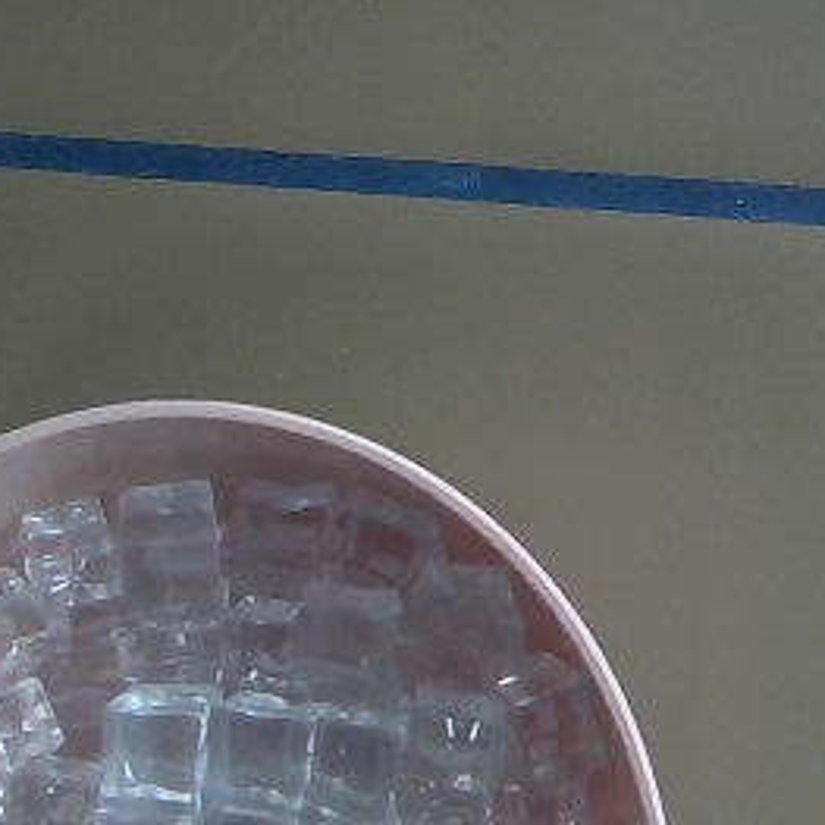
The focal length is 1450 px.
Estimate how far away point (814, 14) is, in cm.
38.8
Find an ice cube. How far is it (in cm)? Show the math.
Location: (67, 541)
Opposite edges: (59, 507), (79, 602)
Apparent size = √((79 − 59)² + (602 − 507)²) = 97 px
Physical size ≈ 2.3 cm
Distance from the camera = focal length × physical size / apparent size = 1450 × 2.3 / 97 = 34.4 cm
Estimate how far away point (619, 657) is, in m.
0.38
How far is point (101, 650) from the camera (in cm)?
34.2
